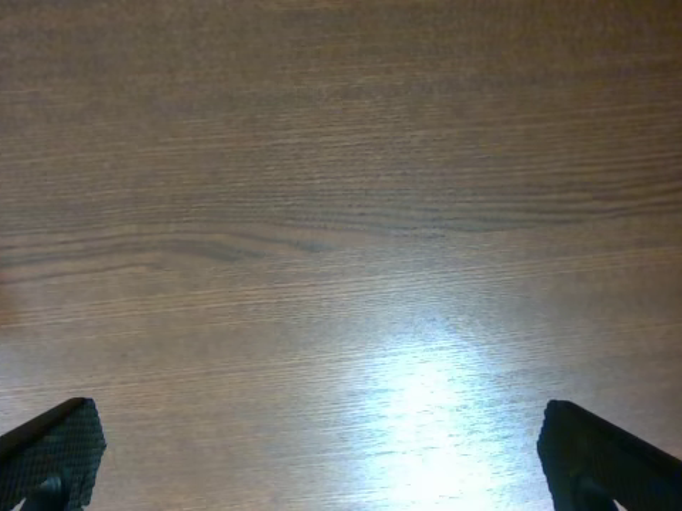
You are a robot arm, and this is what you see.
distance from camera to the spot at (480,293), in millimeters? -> 307 millimeters.
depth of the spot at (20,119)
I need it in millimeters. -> 239 millimeters.
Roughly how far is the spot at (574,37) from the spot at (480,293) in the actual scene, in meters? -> 0.162 meters.
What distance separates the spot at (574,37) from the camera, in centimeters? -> 27.5 centimeters.
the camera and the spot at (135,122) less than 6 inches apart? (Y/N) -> N.
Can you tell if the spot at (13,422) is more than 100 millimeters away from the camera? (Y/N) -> Y.
